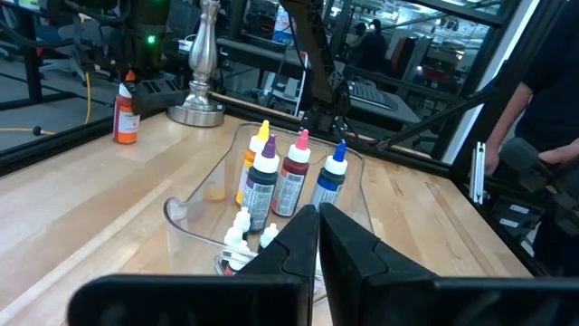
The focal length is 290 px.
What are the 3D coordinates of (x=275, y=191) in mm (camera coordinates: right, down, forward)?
(-23, 35, 398)

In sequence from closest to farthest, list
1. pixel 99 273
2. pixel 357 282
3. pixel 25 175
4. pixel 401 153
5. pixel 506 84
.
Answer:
pixel 357 282 → pixel 99 273 → pixel 25 175 → pixel 506 84 → pixel 401 153

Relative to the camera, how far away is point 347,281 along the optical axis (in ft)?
0.23

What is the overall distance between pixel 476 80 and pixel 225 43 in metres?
1.50

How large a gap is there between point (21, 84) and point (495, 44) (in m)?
3.96

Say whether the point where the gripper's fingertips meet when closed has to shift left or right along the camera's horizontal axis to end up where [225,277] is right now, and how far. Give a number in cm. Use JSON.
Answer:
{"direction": "left", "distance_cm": 1.8}

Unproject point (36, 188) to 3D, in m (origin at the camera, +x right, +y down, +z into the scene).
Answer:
(-0.292, 0.026, 0.331)

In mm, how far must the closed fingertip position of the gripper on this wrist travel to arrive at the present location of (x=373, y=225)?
368

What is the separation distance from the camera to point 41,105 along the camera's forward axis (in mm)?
2584

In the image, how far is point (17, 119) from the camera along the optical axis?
7.427 feet

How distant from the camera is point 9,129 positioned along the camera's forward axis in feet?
6.86

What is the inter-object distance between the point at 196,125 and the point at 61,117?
8.472ft

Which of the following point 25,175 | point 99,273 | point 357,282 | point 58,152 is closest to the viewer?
point 357,282

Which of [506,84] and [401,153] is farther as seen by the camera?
[401,153]

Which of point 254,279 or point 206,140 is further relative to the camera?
point 206,140

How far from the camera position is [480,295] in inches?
1.38

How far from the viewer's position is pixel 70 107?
270.0cm

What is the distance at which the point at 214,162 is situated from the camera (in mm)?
507

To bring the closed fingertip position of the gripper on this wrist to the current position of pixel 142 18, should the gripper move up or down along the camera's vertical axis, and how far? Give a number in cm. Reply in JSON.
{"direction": "up", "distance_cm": 20.3}

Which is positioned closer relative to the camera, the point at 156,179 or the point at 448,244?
the point at 156,179

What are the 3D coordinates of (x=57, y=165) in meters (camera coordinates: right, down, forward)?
(-0.309, -0.001, 0.381)

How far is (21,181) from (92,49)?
17.6 cm

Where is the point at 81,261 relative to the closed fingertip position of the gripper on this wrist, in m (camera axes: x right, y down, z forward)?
(-0.202, 0.068, 0.154)

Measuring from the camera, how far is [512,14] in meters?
1.58

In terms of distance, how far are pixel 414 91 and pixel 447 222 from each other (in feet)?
6.52

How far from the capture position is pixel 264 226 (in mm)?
374

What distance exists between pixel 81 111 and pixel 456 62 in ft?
10.62
